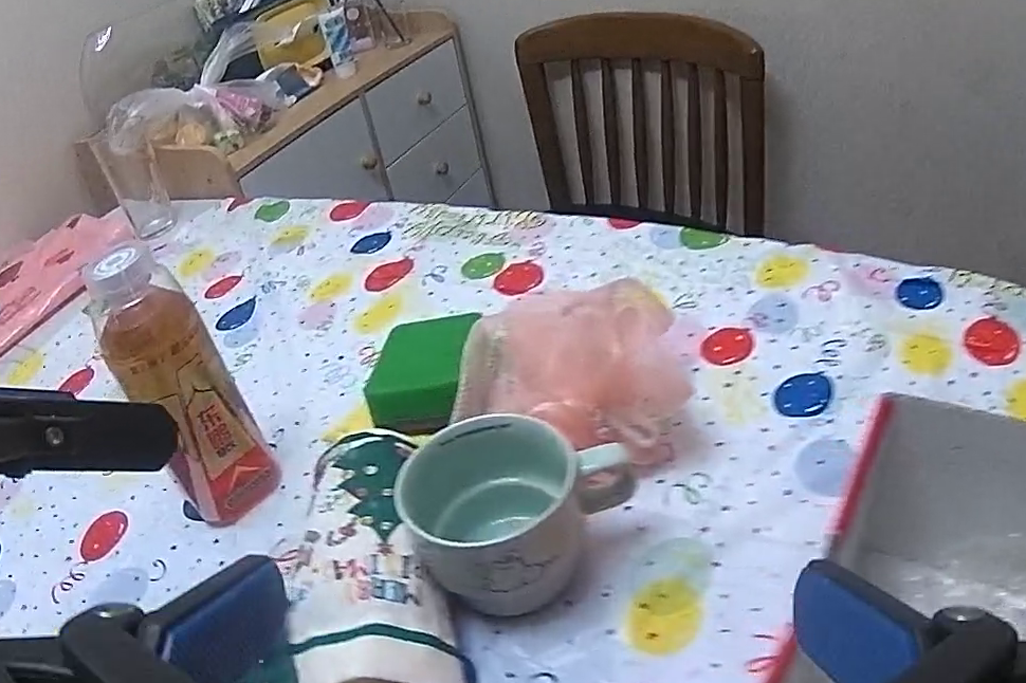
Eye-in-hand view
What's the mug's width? Around 98 millimetres.
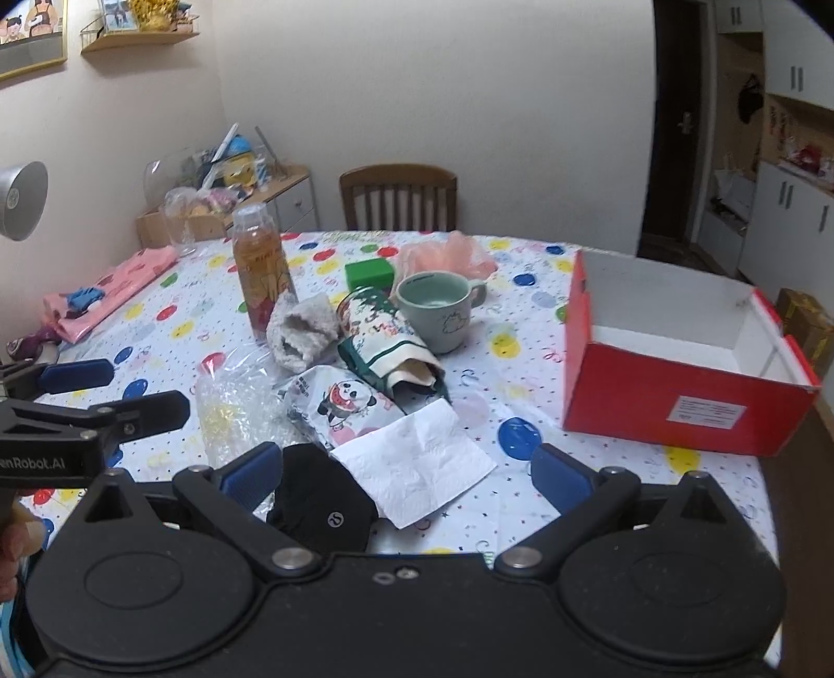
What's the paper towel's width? Around 84 millimetres.
